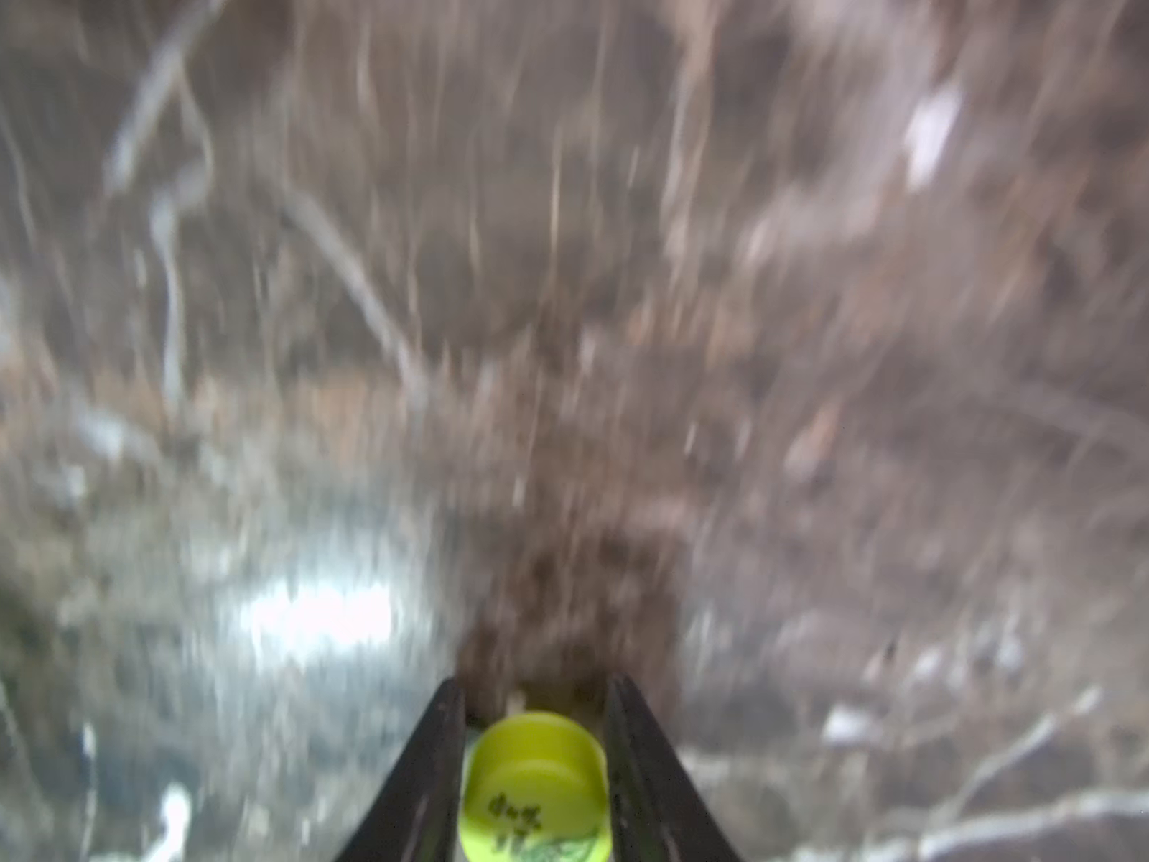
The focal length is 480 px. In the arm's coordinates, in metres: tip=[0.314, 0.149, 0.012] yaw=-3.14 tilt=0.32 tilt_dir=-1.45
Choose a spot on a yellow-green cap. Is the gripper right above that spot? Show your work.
Yellow-green cap: at (533, 791)
Going straight down, the gripper lands at: (535, 707)
Offset right in the picture: about 0.001 m
Offset up in the picture: about -0.005 m
Picture right, in the arm's axes = (cos(yaw), sin(yaw)) = (cos(-3.14), sin(-3.14)) = (-1.000, -0.002)
Picture up, in the arm's axes = (-sin(yaw), cos(yaw)) = (0.002, -1.000)
Move = offset right * picture right + offset up * picture up = 0.001 * (-1.000, -0.002) + (-0.005) * (0.002, -1.000) = (-0.001, 0.005) m
Goal = tip + move = (0.314, 0.149) + (-0.001, 0.005) = (0.313, 0.154) m
Length of the move = sqrt((-0.001)^2 + 0.005^2) = 0.005 m
Lined up (within 0.02 m)? 0.005 < 0.02, so yes
